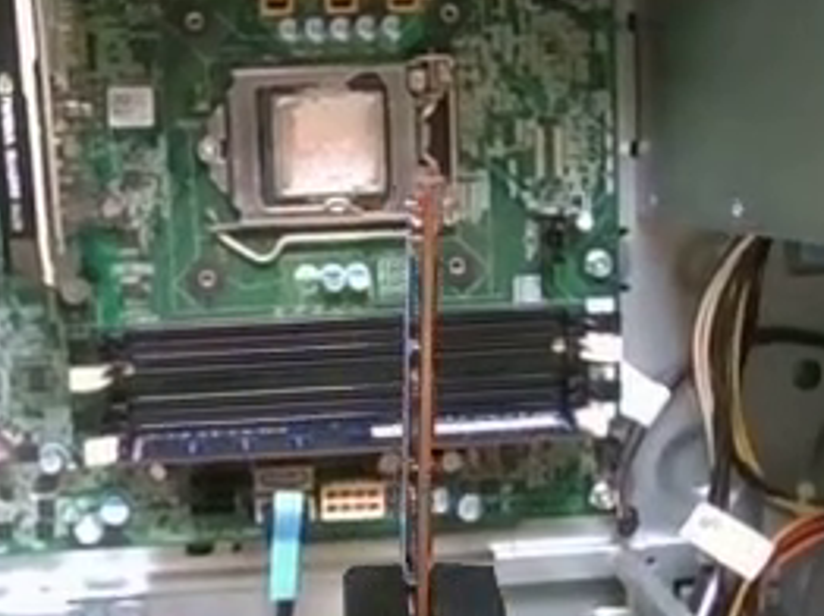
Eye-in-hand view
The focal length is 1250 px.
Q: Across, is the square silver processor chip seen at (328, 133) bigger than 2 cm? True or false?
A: True.
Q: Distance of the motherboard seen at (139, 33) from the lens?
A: About 36.2 cm.
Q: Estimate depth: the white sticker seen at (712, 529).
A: About 36.5 cm.
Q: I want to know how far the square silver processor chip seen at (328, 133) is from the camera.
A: About 36.3 cm.
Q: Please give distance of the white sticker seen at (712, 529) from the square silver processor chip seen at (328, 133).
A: About 16.2 cm.
